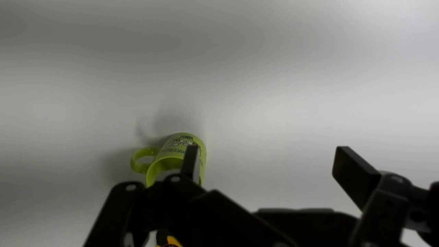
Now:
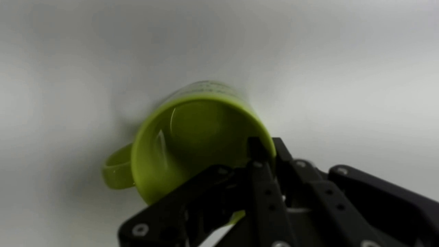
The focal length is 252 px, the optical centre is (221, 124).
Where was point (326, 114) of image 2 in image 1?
[246, 164]
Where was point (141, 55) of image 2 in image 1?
[158, 121]
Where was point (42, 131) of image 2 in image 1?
[104, 146]
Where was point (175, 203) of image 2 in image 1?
on the gripper
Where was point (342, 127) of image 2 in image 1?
[254, 171]
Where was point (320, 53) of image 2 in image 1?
[246, 136]
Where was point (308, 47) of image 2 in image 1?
[241, 132]
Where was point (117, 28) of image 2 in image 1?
[149, 108]
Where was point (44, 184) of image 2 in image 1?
[99, 171]
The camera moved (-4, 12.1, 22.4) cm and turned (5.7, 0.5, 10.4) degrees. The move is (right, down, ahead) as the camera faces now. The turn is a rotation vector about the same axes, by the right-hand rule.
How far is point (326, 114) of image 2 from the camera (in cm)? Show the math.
Same point in image 1: (246, 164)
Lens distortion: small
Corrected for the turn = (246, 164) rotated by (-5.7, -0.5, -10.4) degrees = (254, 185)
Disparity in x = 254 - 326 = -72 px
Pixels from centre = 254 - 221 = 33 px
Depth = (focal length * move right - pixels from centre * move ahead) / disparity = (252 * (-4) - 33 * 22.4) / (-72) = (-1008 - 739.2) / (-72) = -1747.2 / (-72) = 24.3 cm
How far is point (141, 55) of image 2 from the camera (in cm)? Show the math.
Same point in image 1: (158, 121)
Lens distortion: small
Corrected for the turn = (158, 121) rotated by (-5.7, -0.5, -10.4) degrees = (158, 158)
Disparity in y = 158 - 55 = 103 px
Pixels from centre = 158 - 124 = 34 px
Depth = (focal length * move down - pixels from centre * move ahead) / disparity = (252 * 12.1 - 34 * 22.4) / 103 = (3049.2 - 761.6) / 103 = 2287.6 / 103 = 22.2 cm
